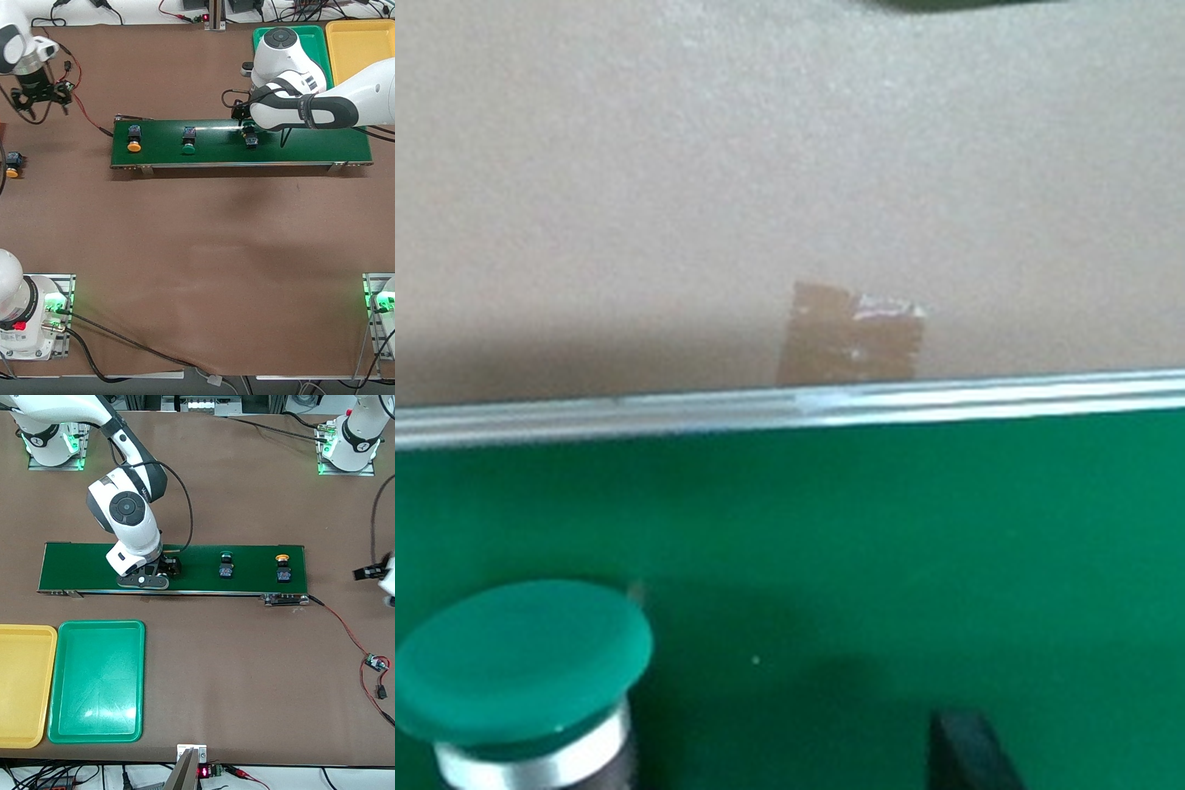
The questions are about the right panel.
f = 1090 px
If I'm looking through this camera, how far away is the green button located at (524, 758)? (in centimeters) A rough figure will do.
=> 15 cm.
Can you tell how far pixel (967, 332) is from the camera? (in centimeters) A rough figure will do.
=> 24 cm.
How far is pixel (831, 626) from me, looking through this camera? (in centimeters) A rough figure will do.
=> 18 cm.
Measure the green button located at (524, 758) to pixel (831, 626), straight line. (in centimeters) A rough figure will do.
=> 5 cm.
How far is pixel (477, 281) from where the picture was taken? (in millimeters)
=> 234 mm.
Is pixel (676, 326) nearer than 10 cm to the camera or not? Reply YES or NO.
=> NO.
